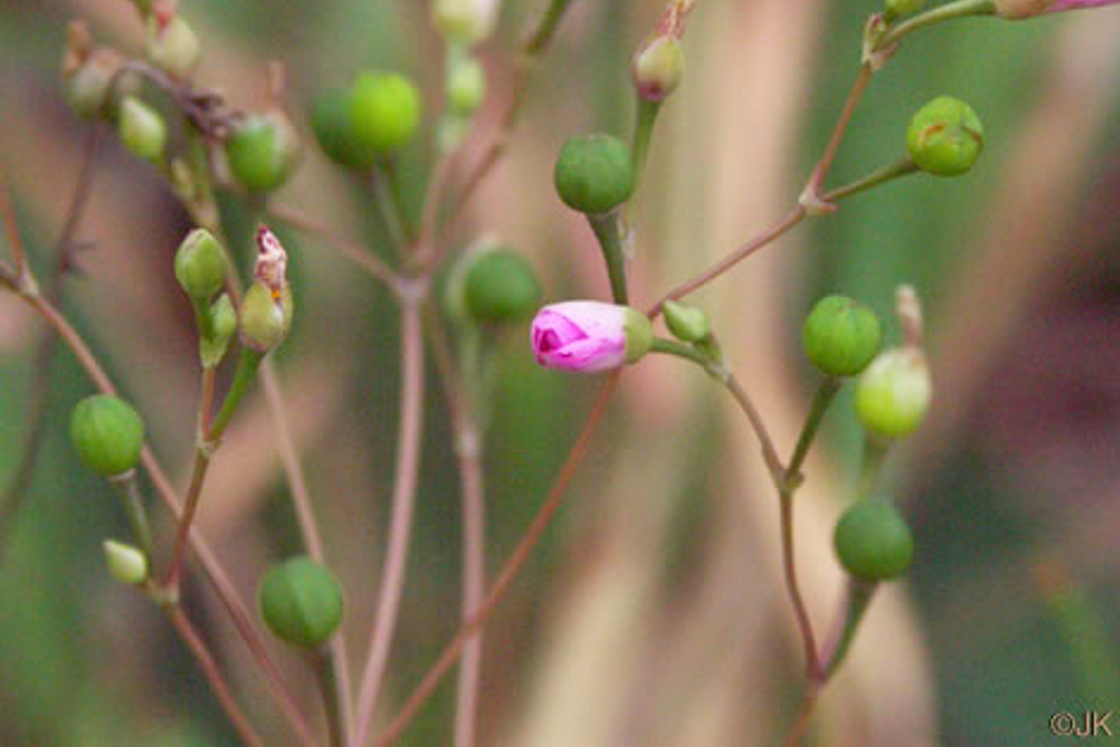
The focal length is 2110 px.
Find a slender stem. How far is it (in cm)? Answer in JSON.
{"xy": [507, 572], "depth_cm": 12.4}
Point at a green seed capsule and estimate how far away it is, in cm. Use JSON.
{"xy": [895, 393], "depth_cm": 11.8}
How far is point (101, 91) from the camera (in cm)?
13.1
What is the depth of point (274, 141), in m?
0.131
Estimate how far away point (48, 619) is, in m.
0.173
